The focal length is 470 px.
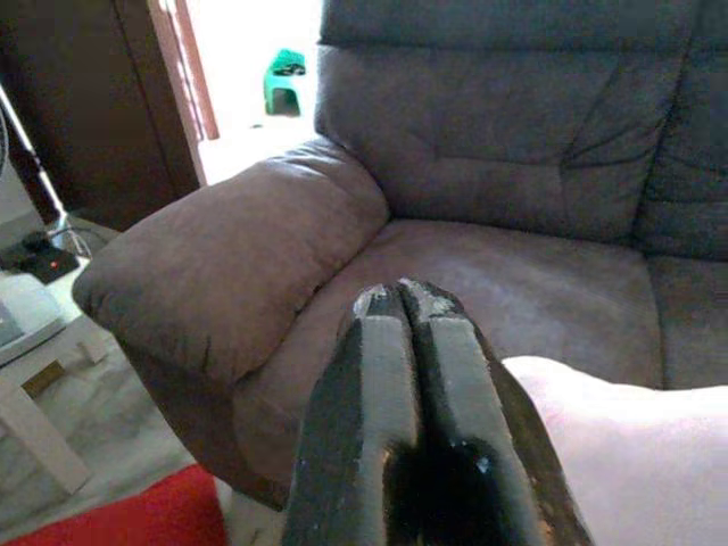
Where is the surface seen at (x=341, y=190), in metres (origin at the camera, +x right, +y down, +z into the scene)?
(-0.047, -0.142, 0.813)

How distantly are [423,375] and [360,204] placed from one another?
77.3 centimetres

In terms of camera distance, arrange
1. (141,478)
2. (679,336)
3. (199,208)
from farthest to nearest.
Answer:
(141,478) > (199,208) > (679,336)

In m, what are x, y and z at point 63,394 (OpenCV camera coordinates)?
(-0.730, 0.295, 1.092)

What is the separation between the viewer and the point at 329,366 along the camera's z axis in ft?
0.23

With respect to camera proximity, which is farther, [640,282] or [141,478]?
[141,478]

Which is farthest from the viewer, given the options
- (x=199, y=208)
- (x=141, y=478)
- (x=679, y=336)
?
(x=141, y=478)

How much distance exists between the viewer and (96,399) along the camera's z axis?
106.8cm

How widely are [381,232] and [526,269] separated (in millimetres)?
273

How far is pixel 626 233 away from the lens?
75.4 cm

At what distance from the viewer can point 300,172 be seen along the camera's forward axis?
0.81 meters

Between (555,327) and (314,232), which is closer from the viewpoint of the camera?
(555,327)

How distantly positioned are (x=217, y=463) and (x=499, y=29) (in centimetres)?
85.5

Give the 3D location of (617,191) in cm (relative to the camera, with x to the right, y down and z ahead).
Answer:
(40.0, -12.8, 73.9)

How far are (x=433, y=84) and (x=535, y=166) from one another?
22.7 cm

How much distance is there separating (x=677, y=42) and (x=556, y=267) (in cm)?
37.0

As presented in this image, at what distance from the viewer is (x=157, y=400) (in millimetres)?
746

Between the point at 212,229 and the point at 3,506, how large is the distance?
73.6 cm

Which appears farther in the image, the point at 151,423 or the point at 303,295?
the point at 151,423

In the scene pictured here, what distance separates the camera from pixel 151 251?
59.0 cm

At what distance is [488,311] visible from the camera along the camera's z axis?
2.005ft

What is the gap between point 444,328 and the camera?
7.0 centimetres

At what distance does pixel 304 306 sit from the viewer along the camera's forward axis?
26.29 inches
